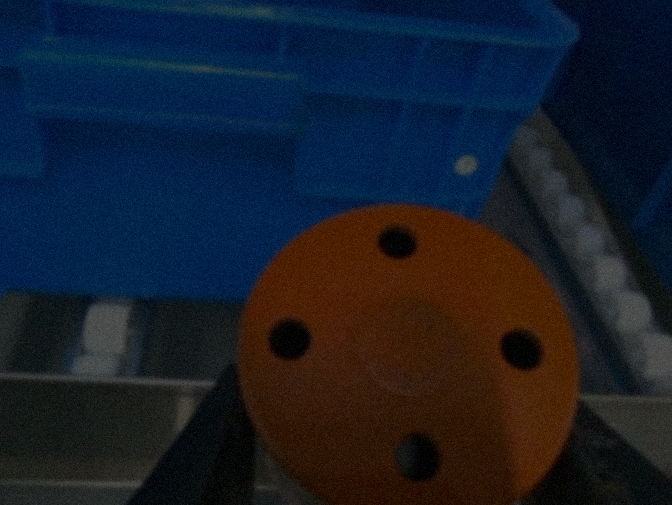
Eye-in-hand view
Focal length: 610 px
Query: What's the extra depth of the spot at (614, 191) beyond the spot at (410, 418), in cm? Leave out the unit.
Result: 39.2
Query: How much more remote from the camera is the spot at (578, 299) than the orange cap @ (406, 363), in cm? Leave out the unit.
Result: 35.2
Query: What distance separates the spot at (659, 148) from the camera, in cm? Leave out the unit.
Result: 42.1
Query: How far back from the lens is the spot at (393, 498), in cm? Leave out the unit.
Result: 6.9
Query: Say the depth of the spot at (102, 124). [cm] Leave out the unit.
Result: 23.4
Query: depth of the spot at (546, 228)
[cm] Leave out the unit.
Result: 48.0
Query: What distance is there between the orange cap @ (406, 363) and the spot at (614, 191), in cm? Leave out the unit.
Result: 44.0
